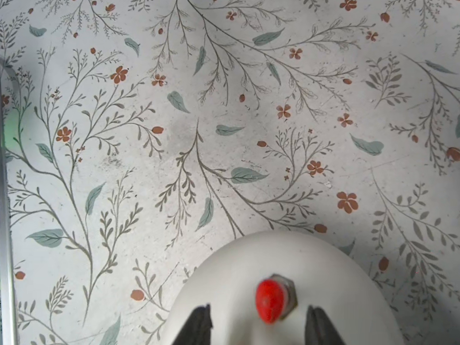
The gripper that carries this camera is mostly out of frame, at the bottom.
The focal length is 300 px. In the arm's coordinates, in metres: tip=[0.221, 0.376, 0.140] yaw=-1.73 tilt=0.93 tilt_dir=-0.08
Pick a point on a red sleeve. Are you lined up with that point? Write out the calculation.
Red sleeve: pixel (269, 301)
Where the gripper would land, going straight down: (265, 324)
Offset right in the picture ≈ 0.002 m
Offset up in the picture ≈ 0.006 m
Picture right, in the arm's axes = (cos(yaw), sin(yaw)) = (cos(-1.73), sin(-1.73)) = (-0.159, -0.987)
Picture up, in the arm's axes = (-sin(yaw), cos(yaw)) = (0.987, -0.159)
Move = offset right × picture right + offset up × picture up = 0.002 × (-0.159, -0.987) + 0.006 × (0.987, -0.159) = (0.006, -0.003) m
New position = tip + move = (0.221, 0.376) + (0.006, -0.003) = (0.227, 0.373) m
Distance to move = √(0.006² + (-0.003)²) = 0.007 m
Lined up (within 0.02 m)? 0.007 < 0.02, so yes
